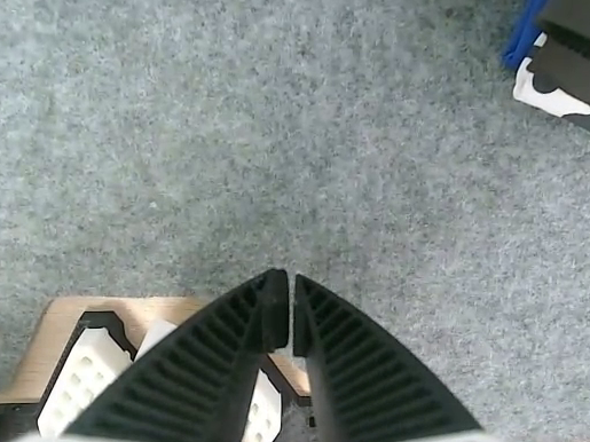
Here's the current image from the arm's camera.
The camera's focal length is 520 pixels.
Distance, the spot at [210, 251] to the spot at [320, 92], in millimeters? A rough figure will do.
approx. 84 mm
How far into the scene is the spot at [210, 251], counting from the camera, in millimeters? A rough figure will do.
approx. 228 mm
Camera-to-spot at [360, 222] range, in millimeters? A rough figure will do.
approx. 222 mm
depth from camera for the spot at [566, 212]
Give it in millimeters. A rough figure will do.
approx. 218 mm
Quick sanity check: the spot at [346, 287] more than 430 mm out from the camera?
no
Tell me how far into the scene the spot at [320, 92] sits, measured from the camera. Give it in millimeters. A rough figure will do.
approx. 201 mm
